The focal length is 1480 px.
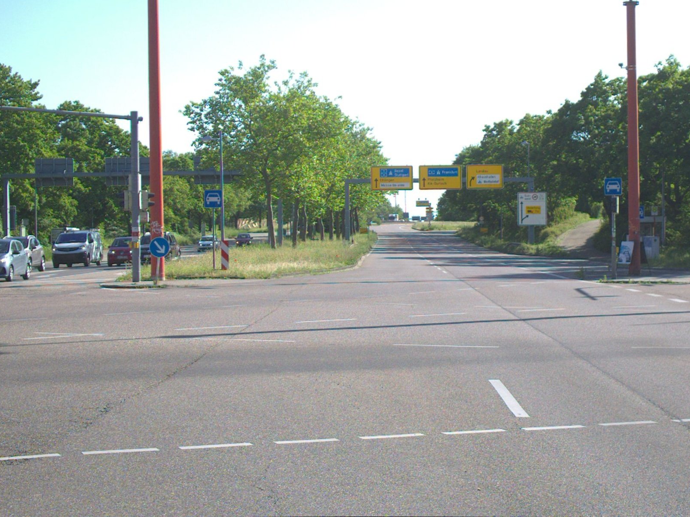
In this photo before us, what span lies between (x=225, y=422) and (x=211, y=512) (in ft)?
12.3

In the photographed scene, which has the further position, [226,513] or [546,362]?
[546,362]

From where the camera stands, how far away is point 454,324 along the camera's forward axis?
2508 cm

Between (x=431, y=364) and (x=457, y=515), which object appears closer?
(x=457, y=515)

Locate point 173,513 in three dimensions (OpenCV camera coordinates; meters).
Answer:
(-0.97, 1.43, 8.38)

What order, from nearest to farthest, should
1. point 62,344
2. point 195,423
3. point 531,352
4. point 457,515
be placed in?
point 457,515 < point 195,423 < point 531,352 < point 62,344

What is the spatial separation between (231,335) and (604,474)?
12898 mm

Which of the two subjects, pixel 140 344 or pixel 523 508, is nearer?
pixel 523 508

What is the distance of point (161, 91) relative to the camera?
48200 millimetres

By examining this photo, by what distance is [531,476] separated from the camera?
31.6 ft

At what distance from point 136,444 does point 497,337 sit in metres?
11.3

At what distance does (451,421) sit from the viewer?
40.4 ft

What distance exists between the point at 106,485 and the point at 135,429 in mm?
2520

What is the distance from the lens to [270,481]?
31.0ft

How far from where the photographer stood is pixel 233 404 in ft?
44.5

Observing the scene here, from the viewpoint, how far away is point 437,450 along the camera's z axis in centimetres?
1087

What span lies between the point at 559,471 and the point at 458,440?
1580mm

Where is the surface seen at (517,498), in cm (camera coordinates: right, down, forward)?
(105, 144, 895)

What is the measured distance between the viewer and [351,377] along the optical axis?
52.4 feet

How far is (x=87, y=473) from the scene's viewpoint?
31.9ft

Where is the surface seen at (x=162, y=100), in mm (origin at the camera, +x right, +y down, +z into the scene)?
(-5934, -5105, 48148)

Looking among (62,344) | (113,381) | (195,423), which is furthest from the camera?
(62,344)

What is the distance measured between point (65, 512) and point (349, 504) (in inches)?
64.2
